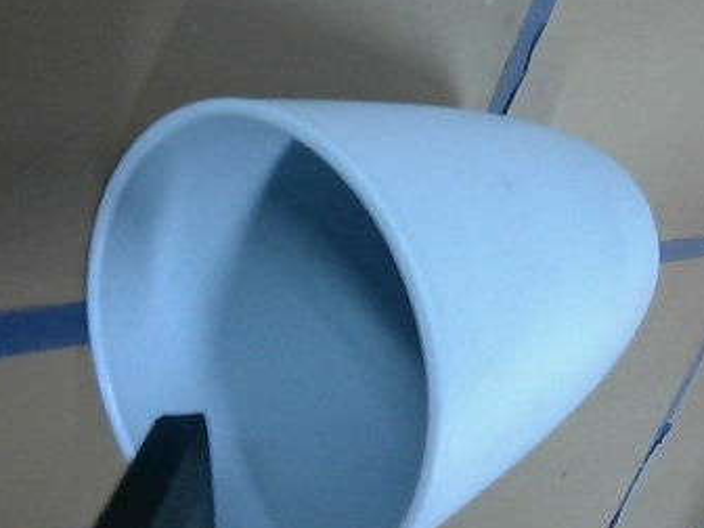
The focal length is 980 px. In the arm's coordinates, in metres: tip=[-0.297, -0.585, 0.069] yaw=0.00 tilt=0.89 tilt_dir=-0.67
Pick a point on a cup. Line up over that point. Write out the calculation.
Cup: pixel (384, 294)
Going straight down, the gripper lands at: (497, 421)
Error right in the picture ≈ 0.027 m (as if seen from straight overhead; perspective puts the point's pixel left of the landing spot)
Error up in the picture ≈ -0.037 m (as if seen from straight overhead; perspective puts the point's pixel above the landing spot)
Picture right, in the arm's axes = (cos(yaw), sin(yaw)) = (cos(0.00), sin(0.00)) = (1.000, 0.000)
Picture up, in the arm's axes = (-sin(yaw), cos(yaw)) = (0.000, 1.000)
Move = error right × picture right + error up × picture up = 0.027 × (1.000, 0.000) + (-0.037) × (0.000, 1.000) = (0.027, -0.037) m
Goal = tip + move = (-0.297, -0.585) + (0.027, -0.037) = (-0.270, -0.622) m
Length of the move = √(0.027² + (-0.037)²) = 0.046 m
Lined up before the move (within 0.02 m)? 0.046 ≥ 0.02, so no
